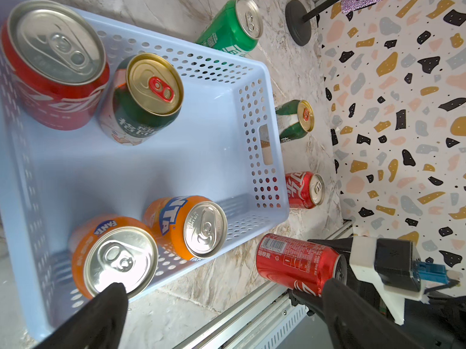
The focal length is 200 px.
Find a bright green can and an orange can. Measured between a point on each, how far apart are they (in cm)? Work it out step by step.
Bright green can: at (232, 34), depth ≈ 27.5 cm
Orange can: at (186, 221), depth ≈ 19.7 cm
Offset in the image plane ≈ 22.6 cm
Depth offset = 27.5 - 19.7 = 7.8 cm
Straight-line distance = sqrt(offset in the image plane^2 + depth offset^2) = sqrt(22.6^2 + 7.8^2) = 23.9 cm
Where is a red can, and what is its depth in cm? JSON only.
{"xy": [299, 264], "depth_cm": 26.7}
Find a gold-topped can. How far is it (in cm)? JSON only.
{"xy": [142, 104], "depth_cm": 17.8}
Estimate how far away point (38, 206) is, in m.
0.209
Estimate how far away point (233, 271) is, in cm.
37.5
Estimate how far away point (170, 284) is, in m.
0.299
